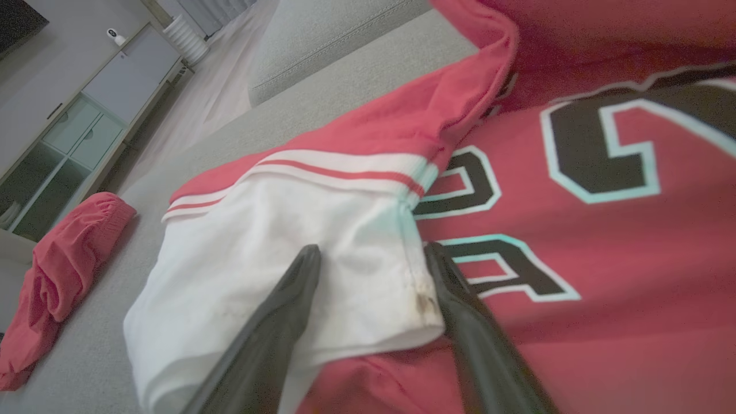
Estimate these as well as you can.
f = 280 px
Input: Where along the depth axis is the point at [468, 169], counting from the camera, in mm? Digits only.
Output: 99
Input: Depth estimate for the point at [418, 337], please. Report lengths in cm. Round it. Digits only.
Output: 8
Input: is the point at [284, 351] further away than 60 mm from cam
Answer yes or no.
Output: Yes
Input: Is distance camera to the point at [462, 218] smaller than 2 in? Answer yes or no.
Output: No
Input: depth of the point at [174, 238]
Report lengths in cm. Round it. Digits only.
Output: 14
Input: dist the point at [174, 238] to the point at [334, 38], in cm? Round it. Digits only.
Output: 40
